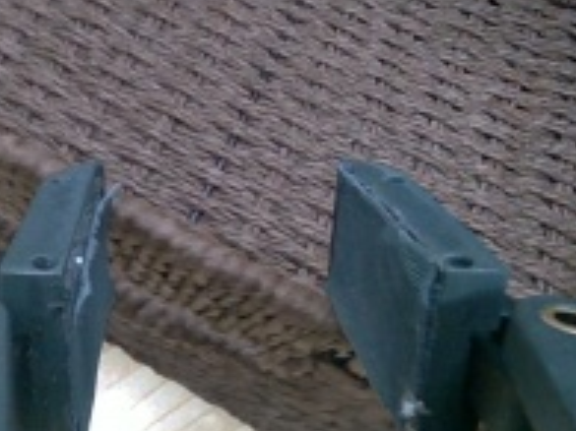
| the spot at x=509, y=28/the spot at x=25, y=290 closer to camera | spot at x=25, y=290 |
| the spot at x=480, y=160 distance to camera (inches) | 10.9 |
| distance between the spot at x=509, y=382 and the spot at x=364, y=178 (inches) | 1.4 |
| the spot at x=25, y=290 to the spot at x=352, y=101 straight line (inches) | 8.6 |
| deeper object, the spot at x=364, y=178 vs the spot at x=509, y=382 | spot at x=364, y=178 |
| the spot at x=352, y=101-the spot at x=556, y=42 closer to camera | spot at x=352, y=101 |
